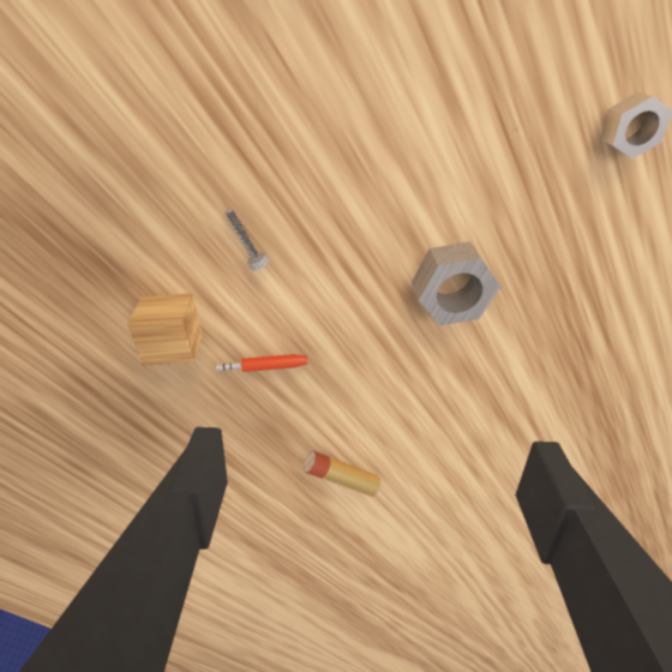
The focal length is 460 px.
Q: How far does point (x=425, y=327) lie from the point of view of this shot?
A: 9.4 inches
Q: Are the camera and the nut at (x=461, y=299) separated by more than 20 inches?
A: nope
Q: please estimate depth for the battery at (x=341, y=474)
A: 11.2 inches
